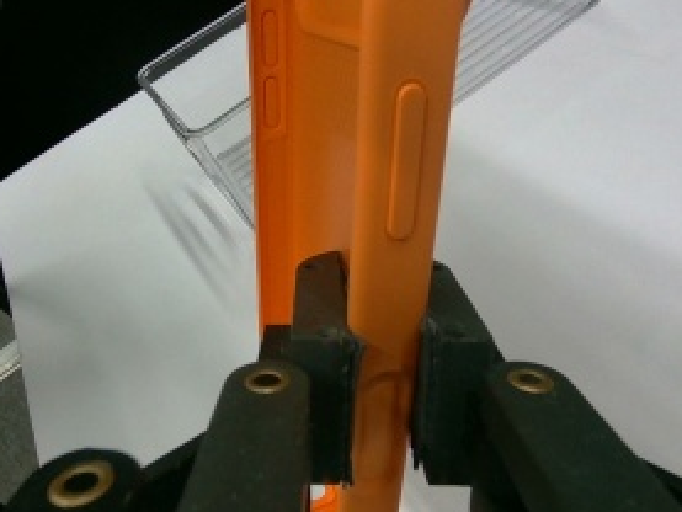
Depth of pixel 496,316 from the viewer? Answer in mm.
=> roughly 214 mm
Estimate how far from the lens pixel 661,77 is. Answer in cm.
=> roughly 26.7 cm
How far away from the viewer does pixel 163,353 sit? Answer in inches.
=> roughly 10.2 in
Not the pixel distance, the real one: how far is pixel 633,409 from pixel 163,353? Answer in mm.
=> roughly 200 mm
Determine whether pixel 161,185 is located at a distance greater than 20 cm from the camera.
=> yes
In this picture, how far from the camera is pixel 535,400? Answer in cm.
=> roughly 6.8 cm
